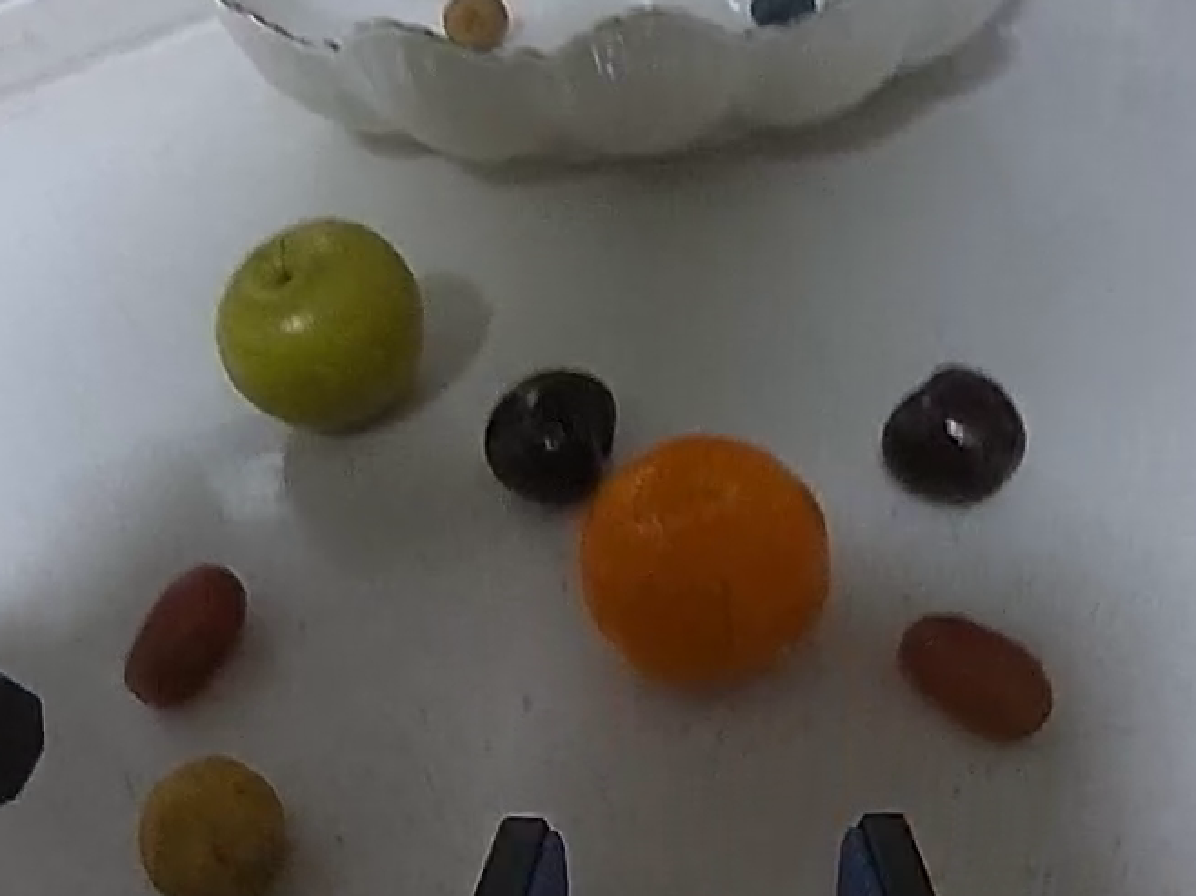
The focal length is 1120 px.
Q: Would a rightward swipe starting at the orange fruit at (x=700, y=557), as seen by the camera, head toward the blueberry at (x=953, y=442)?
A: yes
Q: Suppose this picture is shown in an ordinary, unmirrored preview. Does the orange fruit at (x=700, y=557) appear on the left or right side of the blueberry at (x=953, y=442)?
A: left
